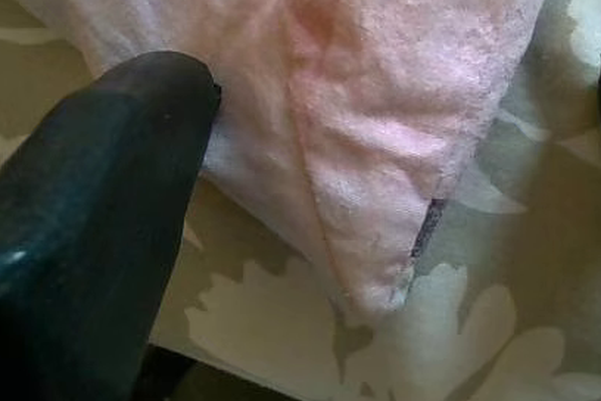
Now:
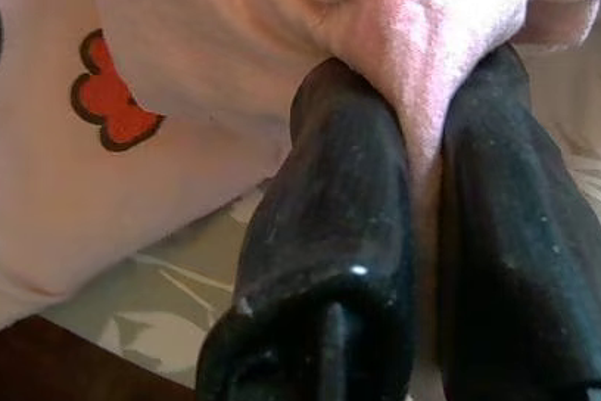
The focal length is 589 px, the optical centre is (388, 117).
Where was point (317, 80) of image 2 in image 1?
on the gripper
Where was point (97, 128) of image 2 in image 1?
out of view
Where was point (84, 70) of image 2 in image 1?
out of view
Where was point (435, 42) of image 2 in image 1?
moved
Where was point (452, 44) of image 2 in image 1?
moved
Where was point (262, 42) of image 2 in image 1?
moved
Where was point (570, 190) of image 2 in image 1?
on the gripper
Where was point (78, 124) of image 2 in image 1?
out of view
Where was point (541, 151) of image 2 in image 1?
on the gripper
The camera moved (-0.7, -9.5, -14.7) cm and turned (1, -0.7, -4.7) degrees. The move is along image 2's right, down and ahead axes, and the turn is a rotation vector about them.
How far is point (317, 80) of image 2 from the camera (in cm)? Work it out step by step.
Match in image 1: it moves with the camera, so can't triangulate
Depth ~ 7.6 cm
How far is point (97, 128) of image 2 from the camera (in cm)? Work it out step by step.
Match in image 1: out of view, so can't triangulate
Depth ~ 23.0 cm
